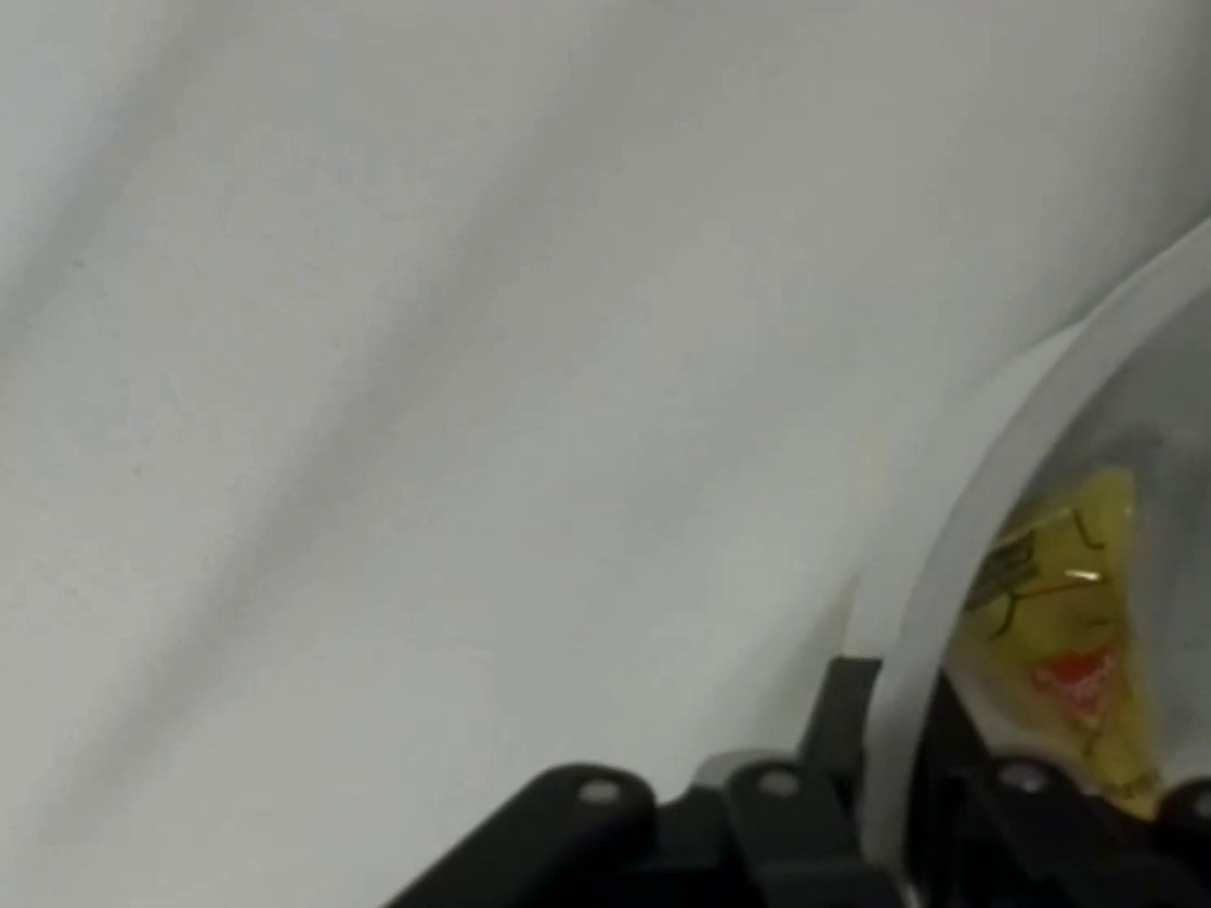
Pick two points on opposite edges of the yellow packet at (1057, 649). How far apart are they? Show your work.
Physical size ≈ 3.0 cm
Endpoints: (963, 659), (1134, 642)
Apparent size = √((1134 − 963)² + (659 − 642)²) = 172 px
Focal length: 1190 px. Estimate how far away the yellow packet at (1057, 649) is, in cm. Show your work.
Depth = focal length × physical size ÷ apparent size = 1190 × 3.0 ÷ 172 = 20.8 cm
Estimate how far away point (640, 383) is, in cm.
19.4
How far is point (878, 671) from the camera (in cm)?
15.9
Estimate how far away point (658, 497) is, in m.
0.20
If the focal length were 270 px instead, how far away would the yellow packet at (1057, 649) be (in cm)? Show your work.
Depth = focal length × physical size ÷ apparent size = 270 × 3.0 ÷ 172 = 4.7 cm
